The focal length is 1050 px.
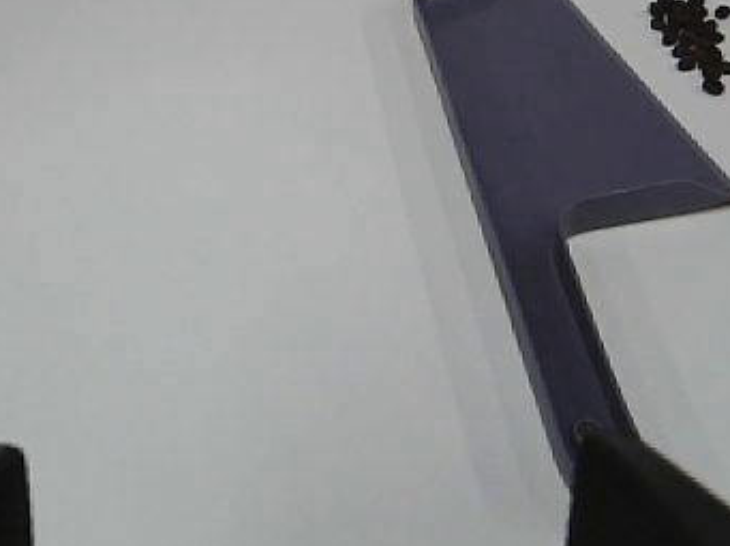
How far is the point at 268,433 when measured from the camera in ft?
1.38

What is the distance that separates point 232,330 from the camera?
45.8 centimetres

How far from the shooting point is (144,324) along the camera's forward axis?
467 millimetres

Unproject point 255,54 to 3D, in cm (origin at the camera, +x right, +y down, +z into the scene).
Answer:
(-6.1, -12.2, 58.1)

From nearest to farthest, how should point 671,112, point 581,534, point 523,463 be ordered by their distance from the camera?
point 581,534
point 523,463
point 671,112

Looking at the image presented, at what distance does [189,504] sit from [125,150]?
0.698 ft

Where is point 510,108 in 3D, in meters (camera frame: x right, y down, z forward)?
(0.073, -0.083, 0.532)

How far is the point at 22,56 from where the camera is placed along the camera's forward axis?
602 mm

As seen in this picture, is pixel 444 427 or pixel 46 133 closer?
pixel 444 427

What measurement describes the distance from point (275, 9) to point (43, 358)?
0.26 metres

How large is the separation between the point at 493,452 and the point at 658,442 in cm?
6.0

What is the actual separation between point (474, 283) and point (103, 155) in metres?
0.21

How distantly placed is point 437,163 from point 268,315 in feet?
0.39

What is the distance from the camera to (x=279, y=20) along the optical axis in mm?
599

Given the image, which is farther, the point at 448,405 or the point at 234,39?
the point at 234,39

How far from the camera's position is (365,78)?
22.01 inches

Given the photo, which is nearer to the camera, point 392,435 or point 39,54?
point 392,435

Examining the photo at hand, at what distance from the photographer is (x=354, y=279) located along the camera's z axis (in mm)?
469

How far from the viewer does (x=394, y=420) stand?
0.42 metres

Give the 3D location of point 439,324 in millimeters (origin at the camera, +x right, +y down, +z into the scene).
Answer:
(31, 21, 447)

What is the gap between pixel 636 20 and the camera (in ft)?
1.87

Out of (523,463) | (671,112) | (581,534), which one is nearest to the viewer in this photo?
(581,534)

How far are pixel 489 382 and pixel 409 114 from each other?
6.68 inches
